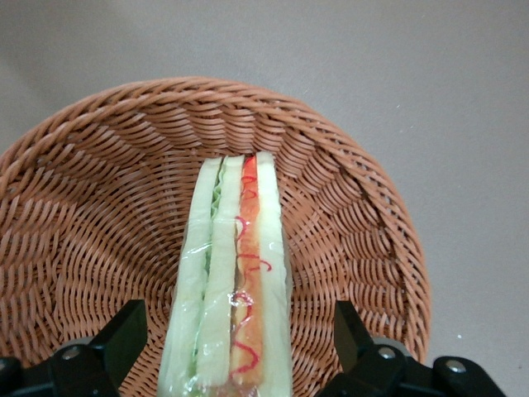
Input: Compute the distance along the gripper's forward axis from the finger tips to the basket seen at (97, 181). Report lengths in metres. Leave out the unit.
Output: 0.069
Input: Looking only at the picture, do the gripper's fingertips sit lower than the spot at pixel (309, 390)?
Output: no
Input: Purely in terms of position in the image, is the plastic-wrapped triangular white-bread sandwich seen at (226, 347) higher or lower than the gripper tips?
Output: lower
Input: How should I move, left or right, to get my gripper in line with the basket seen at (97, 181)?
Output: left
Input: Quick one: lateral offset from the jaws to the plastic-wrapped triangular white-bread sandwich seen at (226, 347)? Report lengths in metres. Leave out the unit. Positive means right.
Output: -0.004
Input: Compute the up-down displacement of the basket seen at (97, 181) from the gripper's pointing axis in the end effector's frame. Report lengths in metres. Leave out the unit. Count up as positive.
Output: 0.057
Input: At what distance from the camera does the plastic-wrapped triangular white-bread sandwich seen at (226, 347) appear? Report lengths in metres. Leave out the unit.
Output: 0.126
